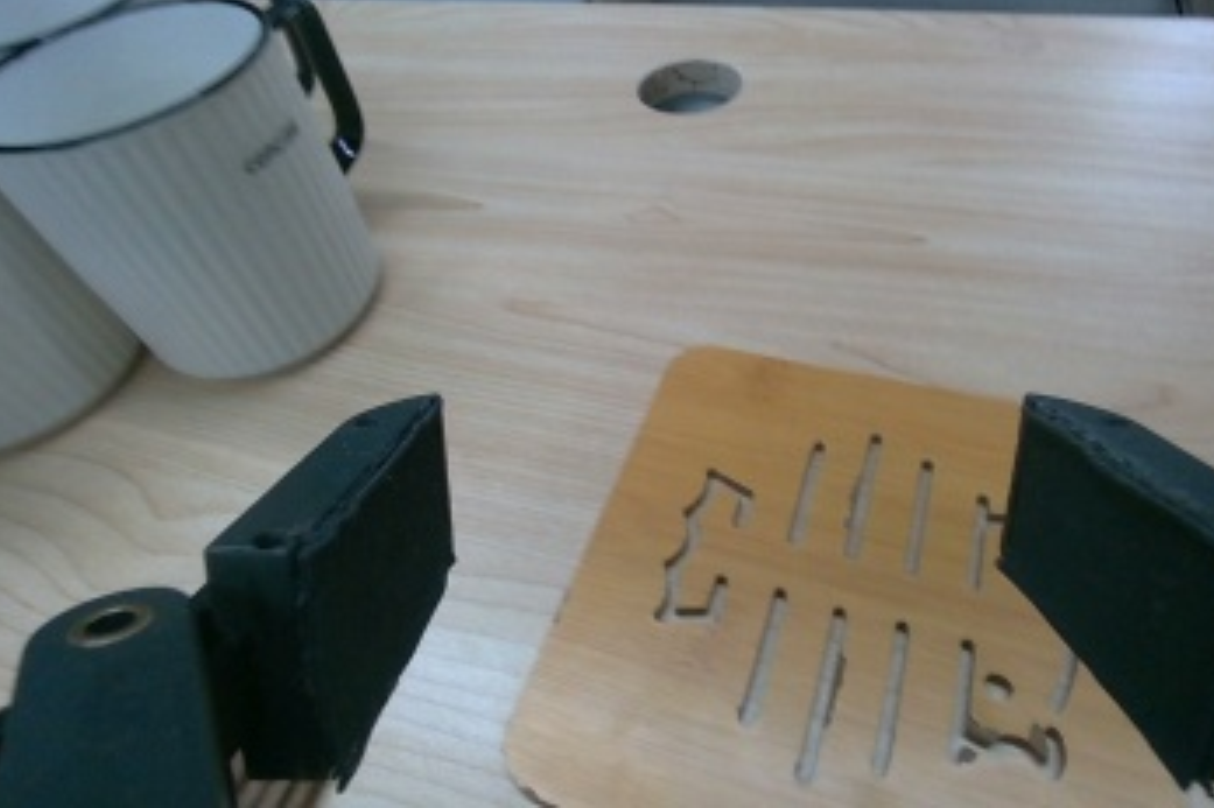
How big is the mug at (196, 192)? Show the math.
Actual span ≈ 12.1 cm
Edge pixels: (110, 20), (282, 364)
Apparent span = √((282 - 110)² + (364 - 20)²) = 385 px
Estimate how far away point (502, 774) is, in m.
0.17
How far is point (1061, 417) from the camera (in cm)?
8.7
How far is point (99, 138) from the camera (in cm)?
18.8
